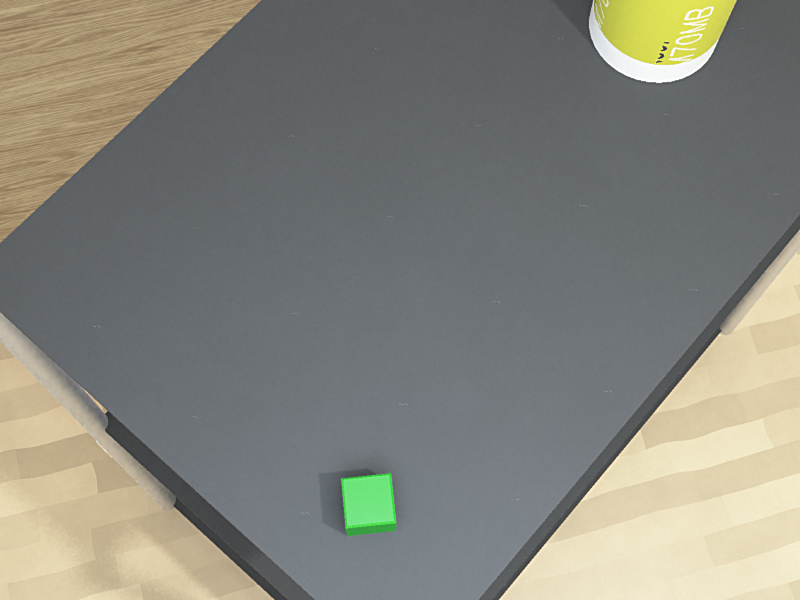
What depth would a depth sensor at the camera report for the block near (x=368, y=504)?
47.7 centimeters
Depth estimate for point (x=99, y=361), please.
51.8 centimeters
What's the camera's distance to point (x=130, y=151)?
55.3 centimeters
I need to know: is point (x=6, y=336) over 100 centimeters from the camera? Return a boolean.
false
Which object, point (x=642, y=440) or point (x=130, y=193), has more distance to the camera?
point (x=642, y=440)
How far does point (x=130, y=193) sit from the block near (x=368, y=504)?
18.1 centimeters
Point (x=179, y=218) — depth?
54.1 centimeters
